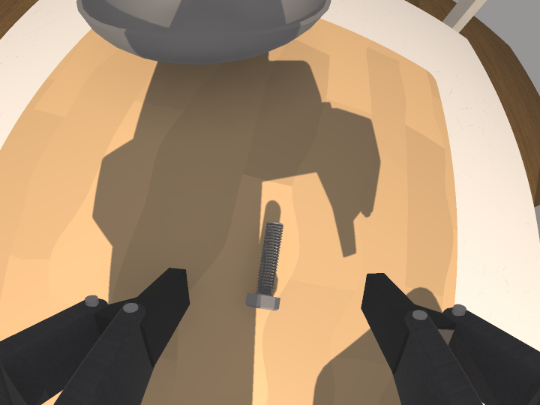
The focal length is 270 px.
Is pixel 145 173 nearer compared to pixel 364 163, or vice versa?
pixel 145 173

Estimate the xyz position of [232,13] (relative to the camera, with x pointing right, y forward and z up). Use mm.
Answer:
(-29, 168, 145)

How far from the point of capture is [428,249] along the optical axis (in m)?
0.139

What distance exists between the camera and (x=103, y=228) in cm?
10.6

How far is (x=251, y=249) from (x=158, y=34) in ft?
0.340

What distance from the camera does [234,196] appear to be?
0.410 feet

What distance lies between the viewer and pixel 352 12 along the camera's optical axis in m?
0.220

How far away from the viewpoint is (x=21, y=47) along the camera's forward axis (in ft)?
0.420

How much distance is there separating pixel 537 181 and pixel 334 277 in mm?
2700

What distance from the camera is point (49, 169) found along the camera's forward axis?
107 mm

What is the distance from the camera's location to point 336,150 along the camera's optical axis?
5.78 inches

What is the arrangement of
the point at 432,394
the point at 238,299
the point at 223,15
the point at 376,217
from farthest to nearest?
the point at 223,15
the point at 376,217
the point at 238,299
the point at 432,394

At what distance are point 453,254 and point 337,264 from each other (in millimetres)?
89

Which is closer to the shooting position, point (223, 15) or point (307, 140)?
point (307, 140)

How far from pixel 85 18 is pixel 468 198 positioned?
271 mm

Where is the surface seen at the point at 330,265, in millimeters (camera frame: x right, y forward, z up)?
(29, 124, -30)

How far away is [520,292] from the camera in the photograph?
6.02 inches

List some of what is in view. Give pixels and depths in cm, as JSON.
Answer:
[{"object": "bolt", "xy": [268, 270], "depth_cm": 10.7}, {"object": "bowl", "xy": [200, 22], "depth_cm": 15.8}]
